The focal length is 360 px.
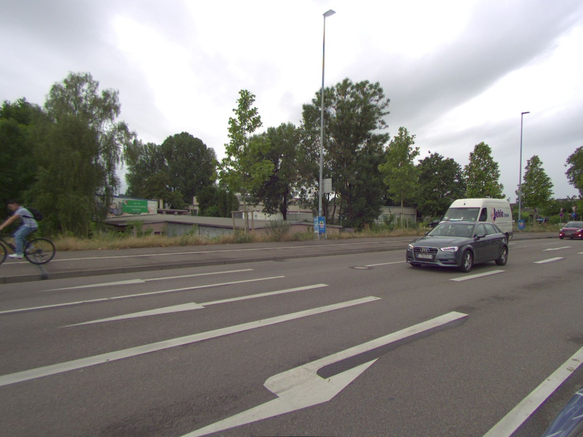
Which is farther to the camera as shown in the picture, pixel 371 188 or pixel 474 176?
pixel 371 188

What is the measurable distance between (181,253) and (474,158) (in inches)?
1220

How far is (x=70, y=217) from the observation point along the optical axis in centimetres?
3390

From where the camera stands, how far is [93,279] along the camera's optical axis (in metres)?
8.57

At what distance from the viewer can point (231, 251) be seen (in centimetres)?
1360

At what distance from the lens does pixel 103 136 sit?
35.5 meters

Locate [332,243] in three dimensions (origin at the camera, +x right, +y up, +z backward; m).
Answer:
(2.00, -1.19, -17.66)

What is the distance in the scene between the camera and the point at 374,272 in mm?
9718

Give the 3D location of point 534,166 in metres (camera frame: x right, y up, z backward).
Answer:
(28.10, 5.78, -41.25)

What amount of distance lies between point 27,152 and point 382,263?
1501 inches

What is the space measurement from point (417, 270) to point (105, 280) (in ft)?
26.2

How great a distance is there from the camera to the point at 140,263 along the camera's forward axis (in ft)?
34.3

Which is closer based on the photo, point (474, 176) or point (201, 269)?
point (201, 269)

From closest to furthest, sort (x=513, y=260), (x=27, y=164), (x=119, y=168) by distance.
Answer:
(x=513, y=260)
(x=27, y=164)
(x=119, y=168)

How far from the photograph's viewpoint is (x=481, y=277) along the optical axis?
8985 millimetres

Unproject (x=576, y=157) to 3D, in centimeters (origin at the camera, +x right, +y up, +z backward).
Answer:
(4952, 1017, -6204)

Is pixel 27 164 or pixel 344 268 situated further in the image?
pixel 27 164

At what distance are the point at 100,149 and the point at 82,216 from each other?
21.4 feet

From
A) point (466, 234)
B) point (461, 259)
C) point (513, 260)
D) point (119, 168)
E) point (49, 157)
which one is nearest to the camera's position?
point (461, 259)

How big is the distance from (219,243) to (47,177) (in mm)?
26319

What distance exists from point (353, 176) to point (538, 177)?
22276 mm

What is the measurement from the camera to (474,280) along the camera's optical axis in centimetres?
848

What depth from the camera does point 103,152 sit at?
3512cm
